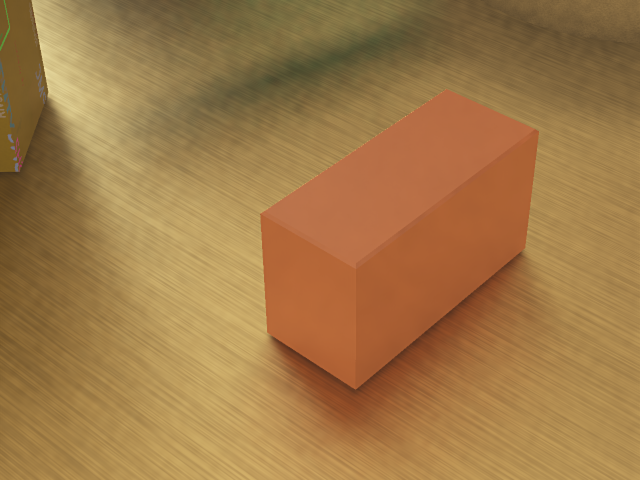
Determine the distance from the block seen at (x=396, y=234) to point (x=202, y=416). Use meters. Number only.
0.083
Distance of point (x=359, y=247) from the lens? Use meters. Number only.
0.362
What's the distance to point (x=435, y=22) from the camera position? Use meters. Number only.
0.564
